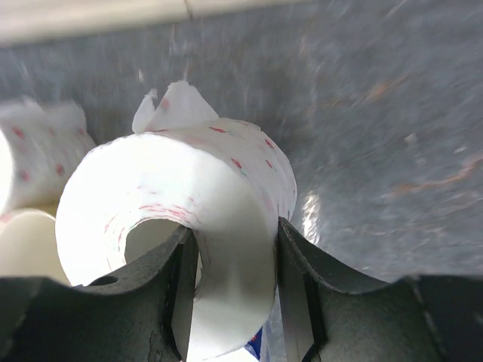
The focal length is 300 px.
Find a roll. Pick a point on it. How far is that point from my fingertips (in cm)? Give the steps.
Where the fingertips would meet: at (236, 222), depth ~ 14.9 cm
Roll: at (215, 177), depth ~ 11.6 cm
Ahead = object depth - fingertip depth = 11.6 - 14.9 = -3.3 cm
Right of the fingertips ~ -0.8 cm
Down from the fingertips ~ -2.2 cm
Distance = sqrt(ahead**2 + right**2 + down**2) = sqrt((-3.3)**2 + (-0.8)**2 + (-2.2)**2) = 4.0 cm
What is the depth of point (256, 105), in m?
0.305
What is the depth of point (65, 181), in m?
0.277
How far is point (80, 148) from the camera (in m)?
0.302
